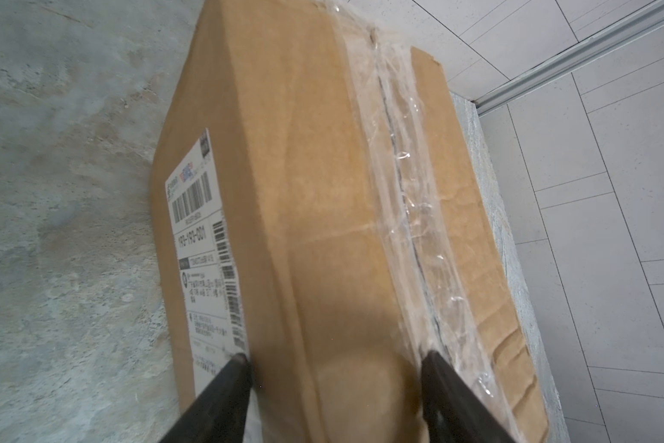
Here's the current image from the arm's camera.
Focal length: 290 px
Measuring x from the photo's centre, increasing to the left, is the white shipping label at [209, 282]'s horizontal error positive or negative?
Positive.

Splitting the photo down the middle, which half would be wrong to throw away if the white shipping label at [209, 282] is needed, right or left?
Left.

